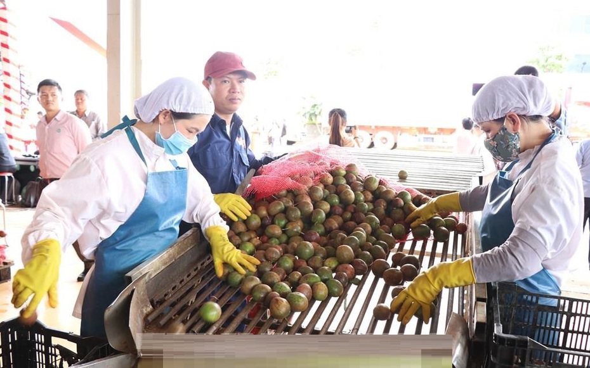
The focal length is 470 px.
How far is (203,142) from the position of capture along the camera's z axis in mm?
2926

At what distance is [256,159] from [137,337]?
2029mm

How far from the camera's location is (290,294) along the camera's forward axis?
194 centimetres

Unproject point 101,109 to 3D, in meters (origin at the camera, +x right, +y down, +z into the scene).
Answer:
(-5.15, -1.97, 12.43)

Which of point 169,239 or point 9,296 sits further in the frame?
point 9,296

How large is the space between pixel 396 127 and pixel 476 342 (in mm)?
10784

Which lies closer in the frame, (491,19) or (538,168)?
(538,168)

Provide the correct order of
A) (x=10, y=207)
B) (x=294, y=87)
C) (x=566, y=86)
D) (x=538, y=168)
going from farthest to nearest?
(x=294, y=87), (x=566, y=86), (x=10, y=207), (x=538, y=168)

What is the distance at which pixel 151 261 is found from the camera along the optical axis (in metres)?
1.79

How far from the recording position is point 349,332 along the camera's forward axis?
6.96 ft

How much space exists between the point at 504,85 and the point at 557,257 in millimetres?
720

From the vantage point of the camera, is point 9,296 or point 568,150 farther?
point 9,296

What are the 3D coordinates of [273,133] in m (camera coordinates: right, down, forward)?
(-0.56, -1.35, 12.42)

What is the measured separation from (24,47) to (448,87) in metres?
10.6

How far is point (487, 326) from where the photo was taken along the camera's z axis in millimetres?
1521

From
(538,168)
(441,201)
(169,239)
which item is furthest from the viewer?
(441,201)

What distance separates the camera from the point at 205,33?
10.5 m

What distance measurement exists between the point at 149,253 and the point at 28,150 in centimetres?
1084

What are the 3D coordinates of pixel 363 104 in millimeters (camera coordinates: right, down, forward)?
(1838, -2135, 12492)

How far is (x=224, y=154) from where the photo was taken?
298 cm

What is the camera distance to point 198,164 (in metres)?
2.93

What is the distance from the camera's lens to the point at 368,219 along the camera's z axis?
2664 mm

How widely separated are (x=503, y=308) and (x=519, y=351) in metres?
0.37
